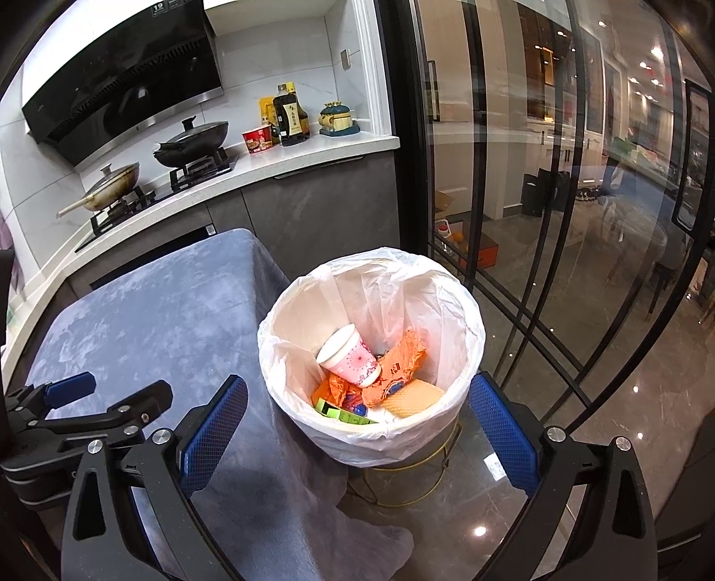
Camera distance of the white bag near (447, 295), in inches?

13.2 in

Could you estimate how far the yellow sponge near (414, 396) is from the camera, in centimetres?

35.2 cm

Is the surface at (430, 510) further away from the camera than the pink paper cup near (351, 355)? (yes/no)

yes

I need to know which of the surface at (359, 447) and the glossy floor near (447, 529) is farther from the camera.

the glossy floor near (447, 529)

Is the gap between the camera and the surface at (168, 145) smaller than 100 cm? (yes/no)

yes

